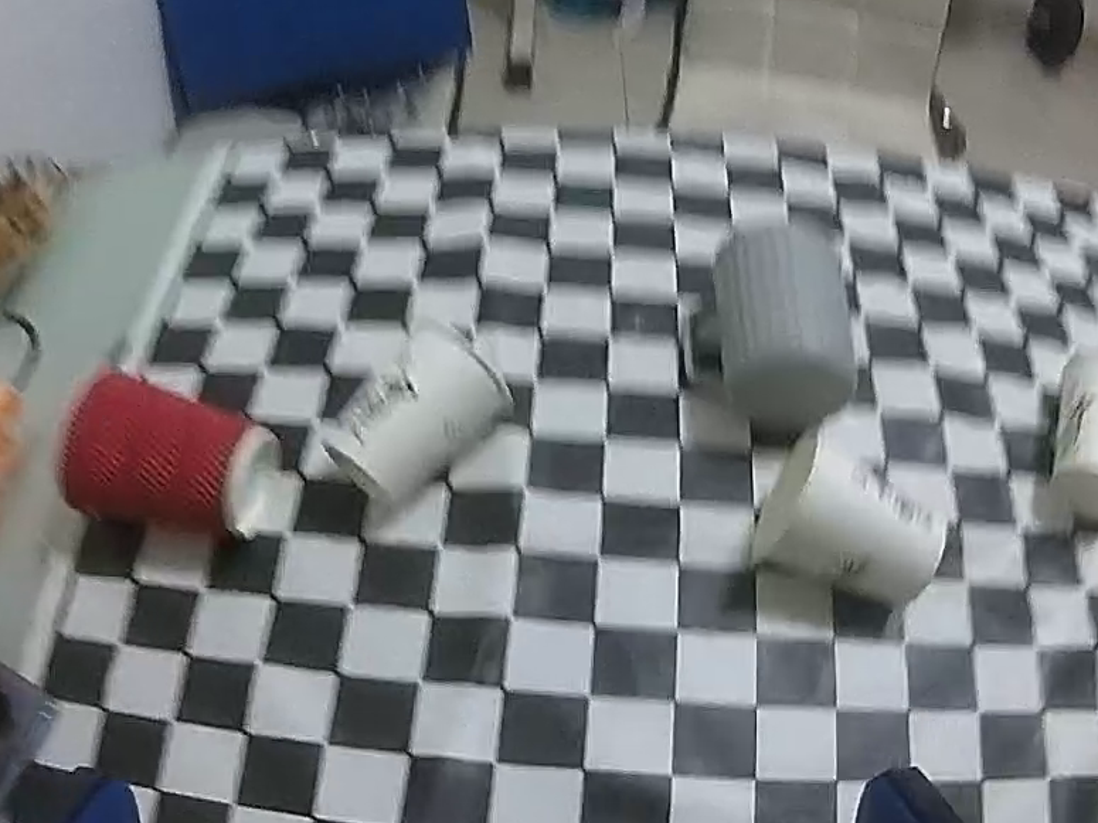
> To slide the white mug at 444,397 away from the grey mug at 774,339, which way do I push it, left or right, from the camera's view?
Left
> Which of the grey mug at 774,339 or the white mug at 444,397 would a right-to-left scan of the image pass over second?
The white mug
